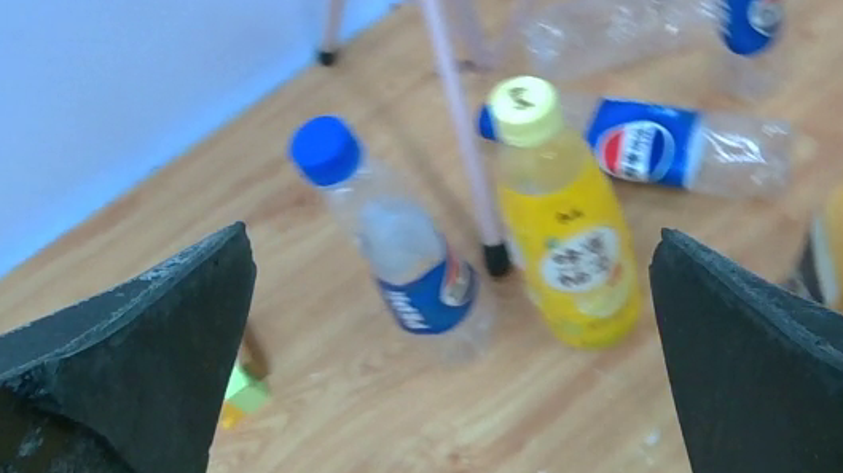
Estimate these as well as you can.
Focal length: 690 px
Query: Which of the yellow bottle located at 556,195 or the yellow cap located at 523,101 would leave more free room in a box after being packed?
Result: the yellow cap
Query: Rotate the picture 270 degrees clockwise. Does the blue cap located at 325,148 end up below or above the yellow bottle located at 556,195?
Result: below
Query: If you need the longer item, which of the yellow bottle located at 556,195 or the blue cap located at 325,148 should you not choose?
Result: the blue cap
Query: If this photo were rotated 90 degrees counterclockwise, would the blue cap located at 325,148 be above or below the yellow cap located at 523,101?
Result: below
